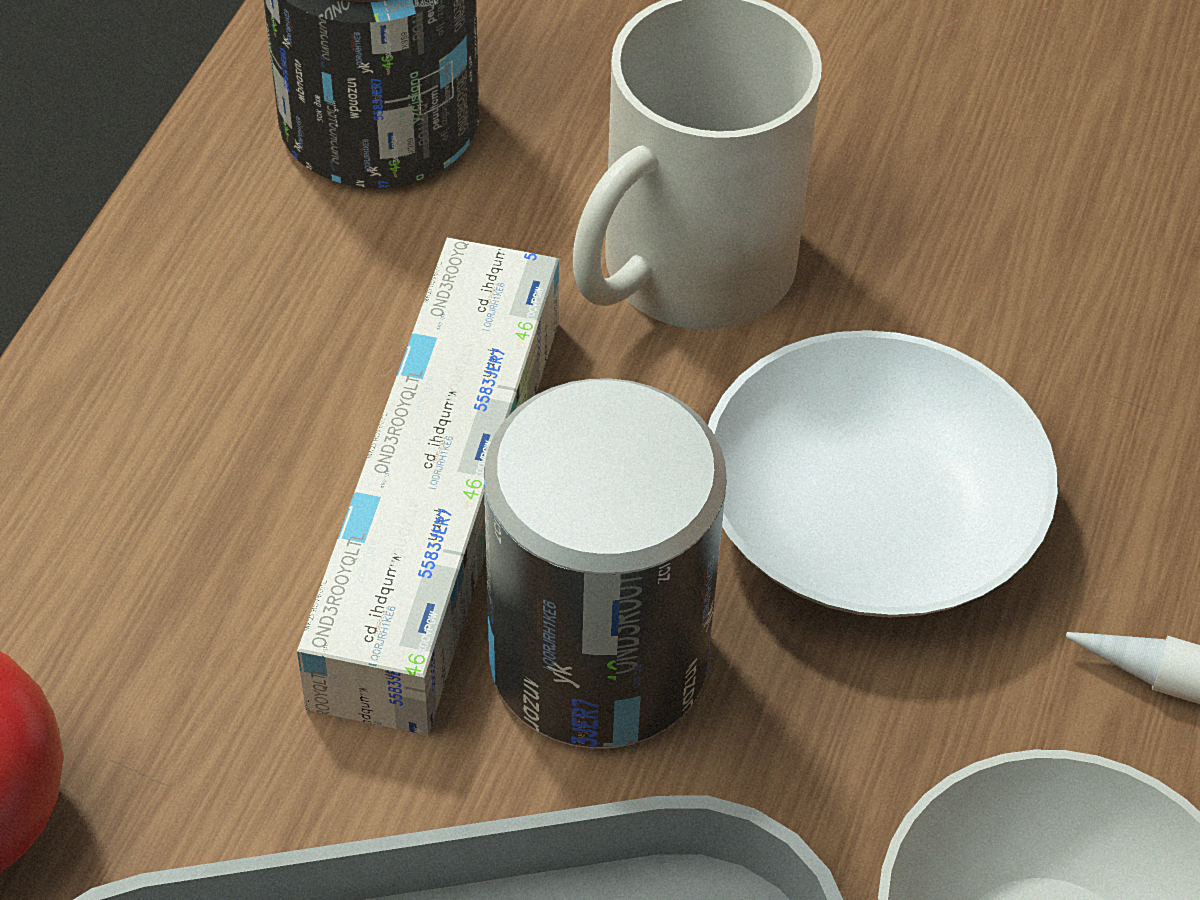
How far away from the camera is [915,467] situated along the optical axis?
0.869 metres

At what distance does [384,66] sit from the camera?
0.894m

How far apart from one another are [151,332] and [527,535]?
0.247 meters

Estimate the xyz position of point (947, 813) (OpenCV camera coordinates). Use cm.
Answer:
(10.9, 11.4, 75.6)

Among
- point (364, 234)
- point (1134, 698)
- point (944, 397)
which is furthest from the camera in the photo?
point (364, 234)

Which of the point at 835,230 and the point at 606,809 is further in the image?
the point at 835,230

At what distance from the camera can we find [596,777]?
2.603ft

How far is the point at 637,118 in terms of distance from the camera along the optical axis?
0.841 metres

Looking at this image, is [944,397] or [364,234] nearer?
[944,397]

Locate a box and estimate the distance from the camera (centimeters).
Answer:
(428,491), 81.6 centimeters

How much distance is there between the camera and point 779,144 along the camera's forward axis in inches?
33.20

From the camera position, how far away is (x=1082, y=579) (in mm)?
845

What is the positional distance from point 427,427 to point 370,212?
14.4 cm

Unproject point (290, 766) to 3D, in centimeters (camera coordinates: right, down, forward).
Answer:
(-10.2, 10.4, 79.4)

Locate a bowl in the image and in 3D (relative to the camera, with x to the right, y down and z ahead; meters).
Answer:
(882, 473), at (0.101, 0.008, 0.867)

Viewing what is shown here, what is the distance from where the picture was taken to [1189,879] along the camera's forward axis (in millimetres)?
751

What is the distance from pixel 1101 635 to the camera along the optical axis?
0.816 metres

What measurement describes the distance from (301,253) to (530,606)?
0.244 metres

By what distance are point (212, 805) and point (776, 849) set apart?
18.4 cm
